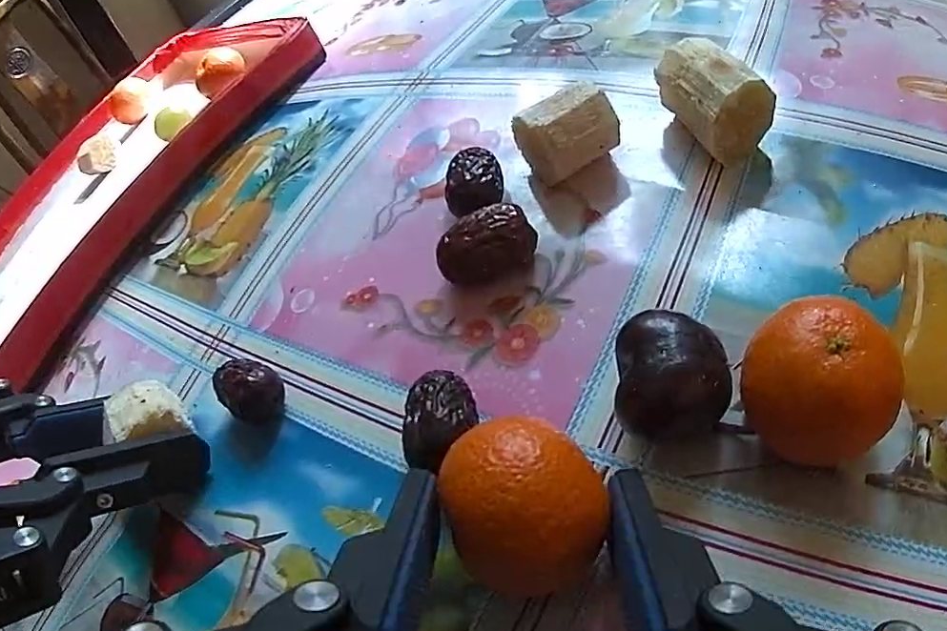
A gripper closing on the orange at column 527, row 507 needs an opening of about 3 centimetres.
